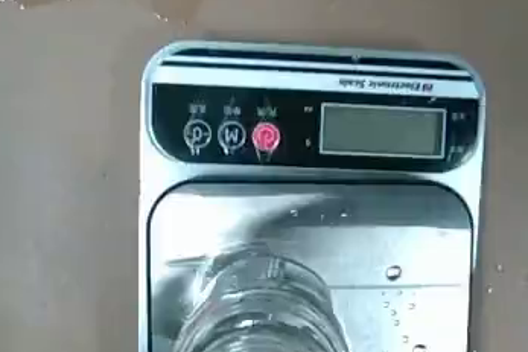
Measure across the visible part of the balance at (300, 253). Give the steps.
Actual size: about 15.0 cm
Opposite edges: (139, 243), (475, 264)
Size in pixels = sqrt((475 - 139)^2 + (264 - 243)^2) = 337 px
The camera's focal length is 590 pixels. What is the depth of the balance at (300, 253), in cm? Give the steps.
Distance from the camera = focal length * actual size / size in pixels = 590 * 15.0 / 337 = 26.3 cm
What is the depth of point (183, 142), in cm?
25.3
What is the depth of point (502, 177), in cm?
27.9
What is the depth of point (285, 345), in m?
0.139
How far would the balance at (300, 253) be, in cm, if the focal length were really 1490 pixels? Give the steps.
Distance from the camera = focal length * actual size / size in pixels = 1490 * 15.0 / 337 = 66.3 cm
